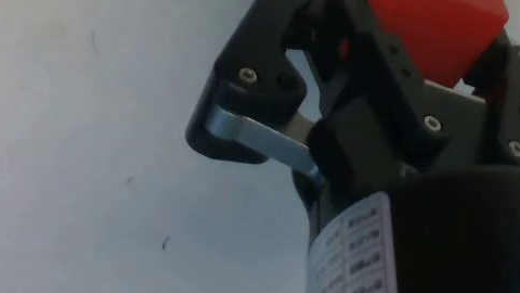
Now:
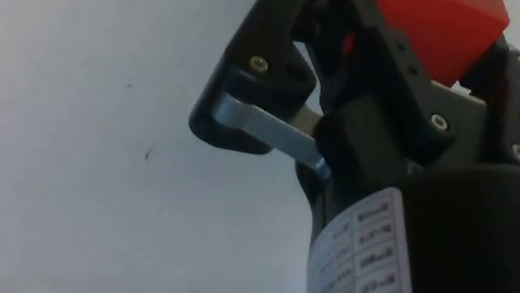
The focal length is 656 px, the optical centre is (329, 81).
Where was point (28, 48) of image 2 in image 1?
[9, 154]
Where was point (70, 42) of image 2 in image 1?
[55, 143]
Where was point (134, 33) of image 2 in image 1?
[126, 125]
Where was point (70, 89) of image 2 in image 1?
[65, 190]
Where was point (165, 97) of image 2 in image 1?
[172, 187]
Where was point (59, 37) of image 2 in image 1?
[40, 139]
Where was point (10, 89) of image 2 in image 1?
out of view
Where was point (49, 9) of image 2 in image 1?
[23, 111]
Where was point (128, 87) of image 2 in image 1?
[129, 181]
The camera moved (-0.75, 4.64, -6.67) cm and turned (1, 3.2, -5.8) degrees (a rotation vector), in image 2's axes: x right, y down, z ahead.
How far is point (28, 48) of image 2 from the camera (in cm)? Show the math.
Match in image 1: (9, 154)
Lens distortion: small
Without the rotation = (9, 154) rotated by (-1, -3.2, 5.8) degrees = (-45, 132)
Shift in y = 132 - 48 = 84 px
Pixels from centre = 132 - 81 = 51 px
Depth = (focal length * move down - pixels from centre * move ahead) / shift = (656 * 4.64 - 51 * (-6.67)) / 84 = (3043.84 - (-340.17)) / 84 = 3384.01 / 84 = 40.3 cm
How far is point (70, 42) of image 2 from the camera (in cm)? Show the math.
Match in image 1: (55, 143)
Lens distortion: small
Without the rotation = (55, 143) rotated by (-1, -3.2, 5.8) degrees = (5, 126)
Shift in y = 126 - 42 = 84 px
Pixels from centre = 126 - 81 = 45 px
Depth = (focal length * move down - pixels from centre * move ahead) / shift = (656 * 4.64 - 45 * (-6.67)) / 84 = (3043.84 - (-300.15)) / 84 = 3343.99 / 84 = 39.8 cm
